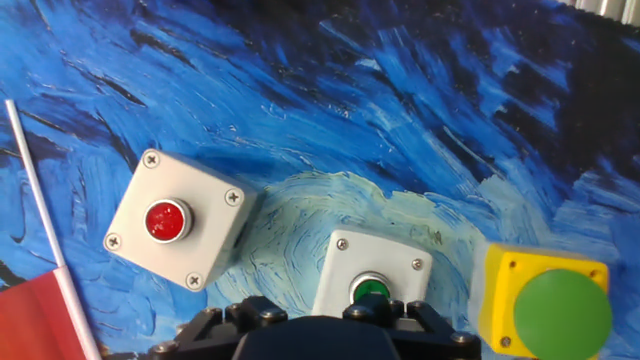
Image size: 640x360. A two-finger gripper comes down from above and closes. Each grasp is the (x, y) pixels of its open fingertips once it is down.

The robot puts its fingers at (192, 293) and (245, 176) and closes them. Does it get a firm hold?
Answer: Yes

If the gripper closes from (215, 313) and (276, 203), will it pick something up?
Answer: No

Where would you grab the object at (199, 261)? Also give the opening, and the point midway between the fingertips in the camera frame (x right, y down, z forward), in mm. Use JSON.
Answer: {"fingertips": [[169, 282], [239, 173]], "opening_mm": 90, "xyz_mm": [-83, 36, 315]}

